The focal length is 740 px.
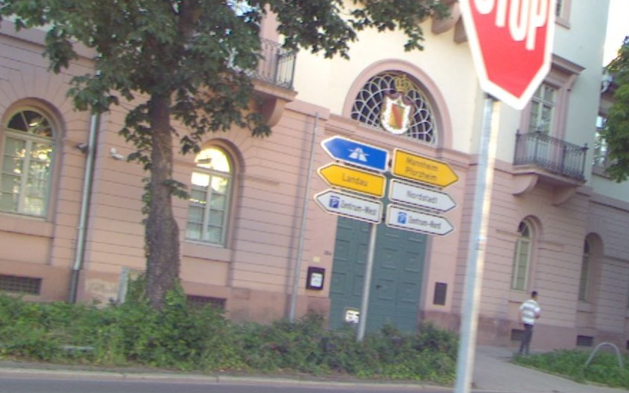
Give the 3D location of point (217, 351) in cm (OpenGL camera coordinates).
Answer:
(-149, -229, -1129)

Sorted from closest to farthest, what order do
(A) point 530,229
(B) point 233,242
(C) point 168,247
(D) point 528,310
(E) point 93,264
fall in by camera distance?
(C) point 168,247 < (E) point 93,264 < (B) point 233,242 < (D) point 528,310 < (A) point 530,229

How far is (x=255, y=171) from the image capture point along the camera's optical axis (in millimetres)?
18161

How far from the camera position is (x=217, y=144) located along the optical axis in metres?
17.9

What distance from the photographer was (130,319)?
36.6 ft

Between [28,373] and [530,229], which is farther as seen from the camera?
[530,229]

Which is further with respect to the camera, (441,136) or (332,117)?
(441,136)

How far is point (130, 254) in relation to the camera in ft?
53.9

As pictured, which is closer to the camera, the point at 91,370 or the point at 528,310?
the point at 91,370

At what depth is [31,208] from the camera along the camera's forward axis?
1644 cm

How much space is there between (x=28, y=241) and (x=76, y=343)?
244 inches

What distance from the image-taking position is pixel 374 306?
20.8 metres

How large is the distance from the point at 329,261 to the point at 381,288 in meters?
2.18

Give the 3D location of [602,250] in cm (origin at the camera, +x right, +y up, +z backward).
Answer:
(1055, -189, -2646)

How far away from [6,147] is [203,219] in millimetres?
4453

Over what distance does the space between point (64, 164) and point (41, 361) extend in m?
7.31

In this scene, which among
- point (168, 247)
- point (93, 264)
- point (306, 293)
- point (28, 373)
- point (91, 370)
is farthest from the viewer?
point (306, 293)

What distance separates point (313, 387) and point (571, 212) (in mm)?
15854

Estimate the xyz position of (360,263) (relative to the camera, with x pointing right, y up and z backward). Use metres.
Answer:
(1.31, -1.82, -20.67)

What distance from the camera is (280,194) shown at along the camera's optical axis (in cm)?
1853

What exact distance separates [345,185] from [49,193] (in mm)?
7015

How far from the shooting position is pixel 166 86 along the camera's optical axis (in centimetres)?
1061

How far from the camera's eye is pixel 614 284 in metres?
26.7
